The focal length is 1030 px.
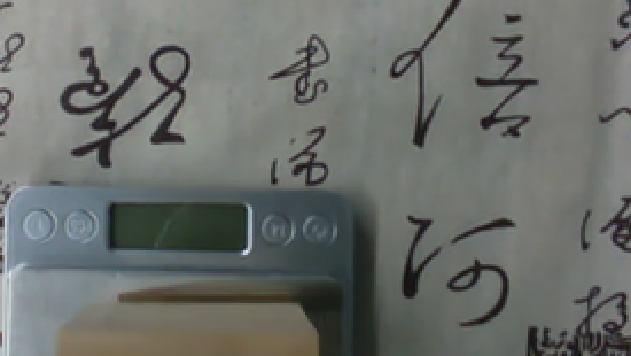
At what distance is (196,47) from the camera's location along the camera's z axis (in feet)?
1.044

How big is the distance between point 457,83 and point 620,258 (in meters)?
0.072

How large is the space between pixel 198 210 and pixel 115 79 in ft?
0.160

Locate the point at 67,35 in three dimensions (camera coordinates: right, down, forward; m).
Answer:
(-0.077, -0.044, 0.315)

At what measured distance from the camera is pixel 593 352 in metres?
0.329

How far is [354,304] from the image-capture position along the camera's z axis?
325 millimetres

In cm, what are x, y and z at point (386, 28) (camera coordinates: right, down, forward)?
(2.2, -4.6, 32.3)

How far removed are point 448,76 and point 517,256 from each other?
5.9 centimetres

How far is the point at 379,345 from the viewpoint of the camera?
32.5cm

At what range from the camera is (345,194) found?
324 millimetres

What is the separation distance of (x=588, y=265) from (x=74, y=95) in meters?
0.166

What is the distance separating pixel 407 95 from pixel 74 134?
104 mm

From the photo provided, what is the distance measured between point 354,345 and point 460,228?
0.159 ft

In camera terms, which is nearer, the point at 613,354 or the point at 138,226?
the point at 138,226

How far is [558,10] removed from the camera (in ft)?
1.072

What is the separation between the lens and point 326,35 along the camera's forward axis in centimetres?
32.1

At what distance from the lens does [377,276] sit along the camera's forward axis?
325mm

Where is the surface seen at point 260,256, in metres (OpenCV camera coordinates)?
(-0.017, 0.023, 0.311)

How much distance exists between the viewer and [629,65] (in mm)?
328
